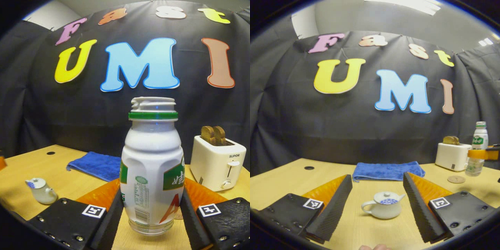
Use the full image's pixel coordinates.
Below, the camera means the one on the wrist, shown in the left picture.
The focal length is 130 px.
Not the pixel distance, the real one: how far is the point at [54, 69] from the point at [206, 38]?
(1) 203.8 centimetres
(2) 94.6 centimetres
2

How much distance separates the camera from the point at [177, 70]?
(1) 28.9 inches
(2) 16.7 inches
2

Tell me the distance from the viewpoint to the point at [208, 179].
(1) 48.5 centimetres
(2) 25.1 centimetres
2

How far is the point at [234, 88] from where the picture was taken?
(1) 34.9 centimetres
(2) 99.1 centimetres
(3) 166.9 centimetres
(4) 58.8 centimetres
1

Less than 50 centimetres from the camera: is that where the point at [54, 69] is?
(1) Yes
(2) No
2

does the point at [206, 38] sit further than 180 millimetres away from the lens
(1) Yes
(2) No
1

